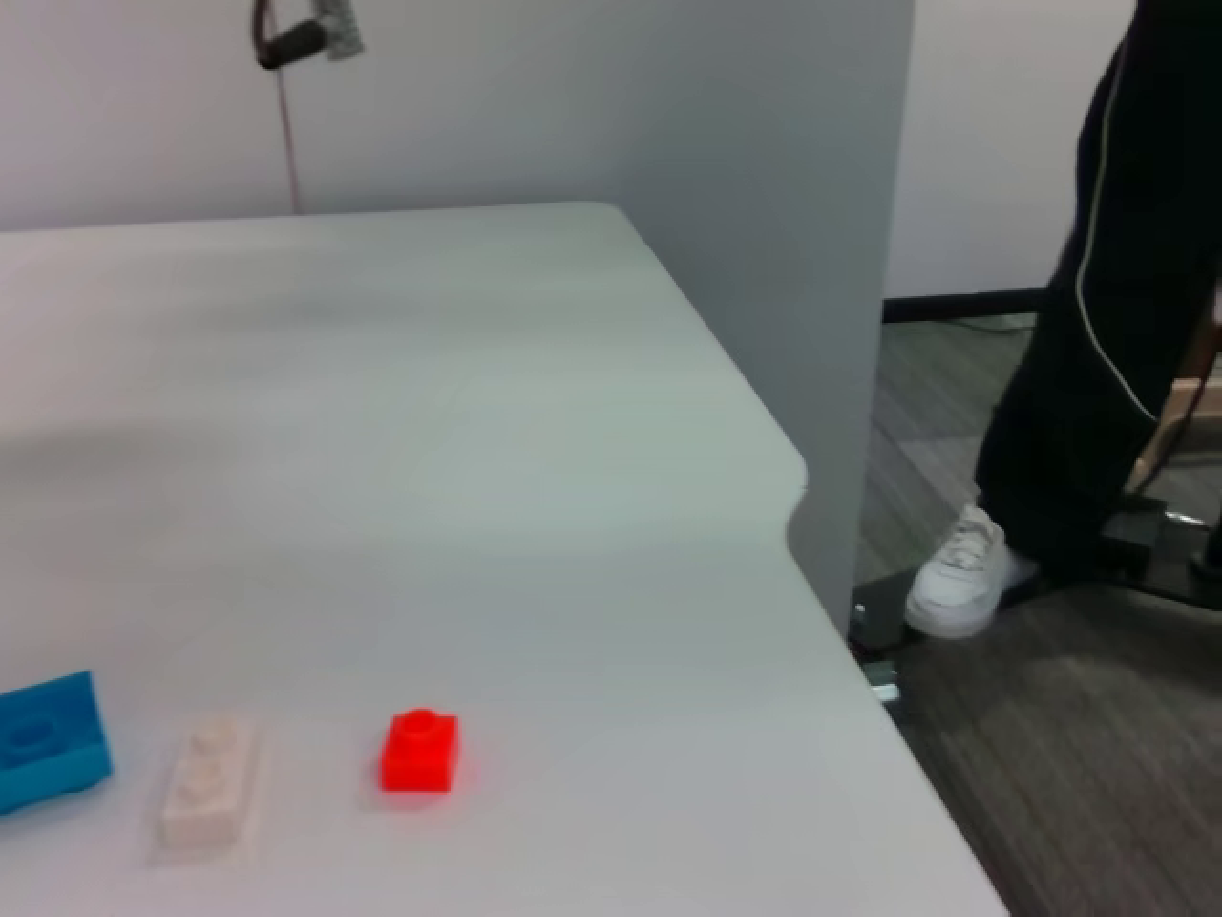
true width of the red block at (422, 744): 1.6 cm.
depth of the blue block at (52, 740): 26.6 cm.
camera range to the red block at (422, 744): 26.6 cm.
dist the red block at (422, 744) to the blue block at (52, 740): 8.4 cm.
